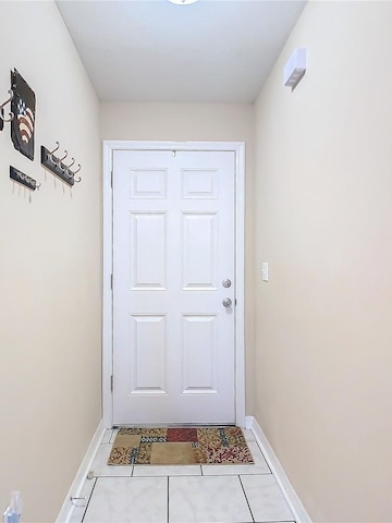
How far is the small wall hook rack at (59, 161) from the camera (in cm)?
156.6
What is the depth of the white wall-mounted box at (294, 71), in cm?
166.0
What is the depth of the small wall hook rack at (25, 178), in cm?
120.8
